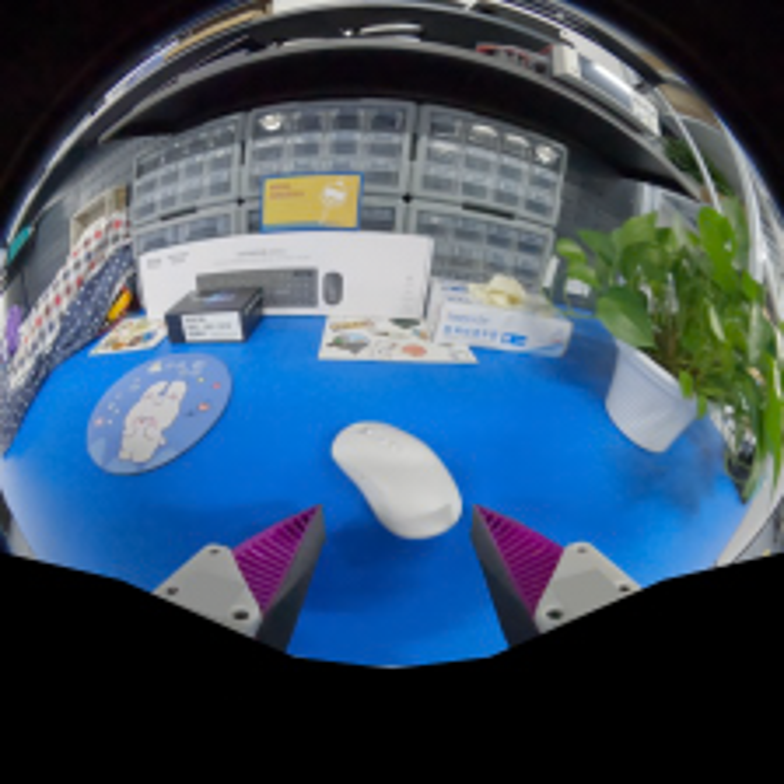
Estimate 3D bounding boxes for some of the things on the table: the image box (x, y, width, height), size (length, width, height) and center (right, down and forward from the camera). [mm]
- white computer mouse: [332, 420, 130, 119], [109, 56, 30], [2, 65, 223] mm

